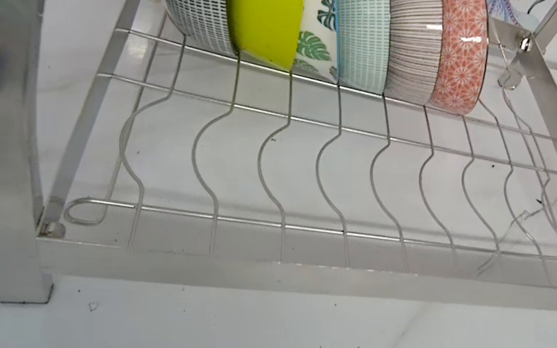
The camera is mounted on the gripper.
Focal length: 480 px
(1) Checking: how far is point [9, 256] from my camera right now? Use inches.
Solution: Around 10.2in.
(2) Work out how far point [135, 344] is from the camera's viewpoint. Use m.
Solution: Around 0.288m.
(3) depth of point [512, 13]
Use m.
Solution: Around 0.559m.
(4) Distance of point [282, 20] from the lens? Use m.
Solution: Around 0.302m.
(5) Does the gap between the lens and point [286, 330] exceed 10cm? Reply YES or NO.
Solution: YES.
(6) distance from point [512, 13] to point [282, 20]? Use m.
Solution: Around 0.409m.
